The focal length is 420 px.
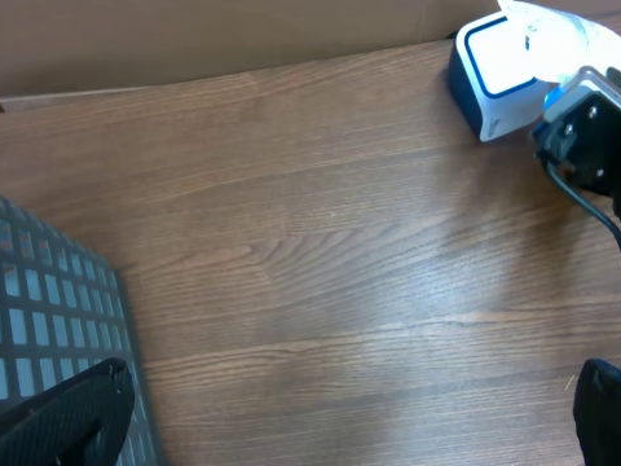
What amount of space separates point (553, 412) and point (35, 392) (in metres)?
0.477

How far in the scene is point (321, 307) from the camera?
0.500 m

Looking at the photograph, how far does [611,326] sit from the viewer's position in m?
0.444

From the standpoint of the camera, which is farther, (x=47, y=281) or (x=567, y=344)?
(x=567, y=344)

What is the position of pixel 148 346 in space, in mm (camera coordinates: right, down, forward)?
(-193, 135, 519)

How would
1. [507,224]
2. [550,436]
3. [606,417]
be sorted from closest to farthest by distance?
[606,417], [550,436], [507,224]

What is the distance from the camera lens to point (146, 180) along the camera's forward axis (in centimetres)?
58.2

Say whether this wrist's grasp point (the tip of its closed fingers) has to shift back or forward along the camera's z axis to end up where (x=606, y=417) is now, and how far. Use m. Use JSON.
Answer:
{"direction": "back", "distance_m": 0.024}

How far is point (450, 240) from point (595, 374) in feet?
1.435

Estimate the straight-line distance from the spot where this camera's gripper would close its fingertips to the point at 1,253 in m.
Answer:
0.333

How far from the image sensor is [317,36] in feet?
1.878

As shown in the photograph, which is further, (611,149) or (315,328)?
(315,328)

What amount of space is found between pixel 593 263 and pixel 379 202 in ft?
0.865

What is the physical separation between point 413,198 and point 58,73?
21.22 inches

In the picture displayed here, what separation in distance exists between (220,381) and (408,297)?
9.40 inches

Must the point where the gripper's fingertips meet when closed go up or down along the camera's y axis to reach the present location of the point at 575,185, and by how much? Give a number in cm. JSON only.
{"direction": "up", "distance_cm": 7.5}

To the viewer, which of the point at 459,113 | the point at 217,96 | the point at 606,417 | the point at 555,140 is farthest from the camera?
the point at 217,96

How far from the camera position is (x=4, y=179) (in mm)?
614

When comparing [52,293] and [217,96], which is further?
[217,96]

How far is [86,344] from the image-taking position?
40.2 centimetres

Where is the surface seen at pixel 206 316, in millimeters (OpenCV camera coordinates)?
(-124, 100, 518)

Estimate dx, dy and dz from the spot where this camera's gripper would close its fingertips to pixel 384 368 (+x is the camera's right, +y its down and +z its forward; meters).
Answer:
(0.077, 0.119, 0.376)

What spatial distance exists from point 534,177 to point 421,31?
0.828 ft

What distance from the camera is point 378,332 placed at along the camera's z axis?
483 millimetres

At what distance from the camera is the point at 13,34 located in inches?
22.29

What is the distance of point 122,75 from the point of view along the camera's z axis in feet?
2.113

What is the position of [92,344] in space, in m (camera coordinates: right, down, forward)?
(-0.204, 0.105, 0.412)
